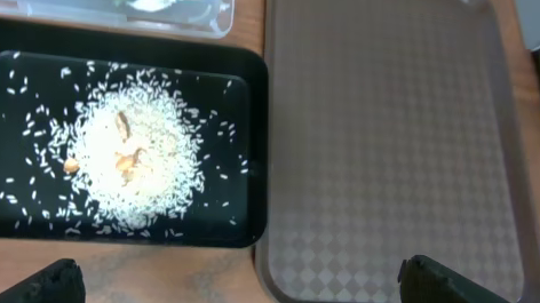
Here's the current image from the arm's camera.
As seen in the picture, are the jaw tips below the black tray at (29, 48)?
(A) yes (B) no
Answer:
A
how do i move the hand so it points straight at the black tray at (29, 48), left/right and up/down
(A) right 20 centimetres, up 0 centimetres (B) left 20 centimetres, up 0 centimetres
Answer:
B
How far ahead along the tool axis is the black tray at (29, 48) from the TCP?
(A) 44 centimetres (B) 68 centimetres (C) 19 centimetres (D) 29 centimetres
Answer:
D
